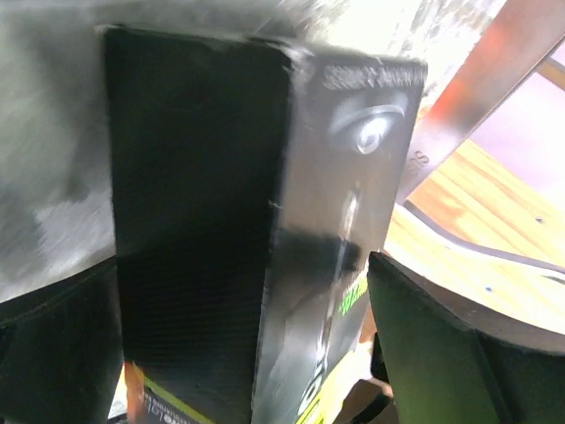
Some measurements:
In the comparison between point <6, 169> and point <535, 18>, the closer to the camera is point <6, 169>.
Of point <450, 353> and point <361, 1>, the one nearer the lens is point <450, 353>.
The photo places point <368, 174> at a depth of 12.4 cm.
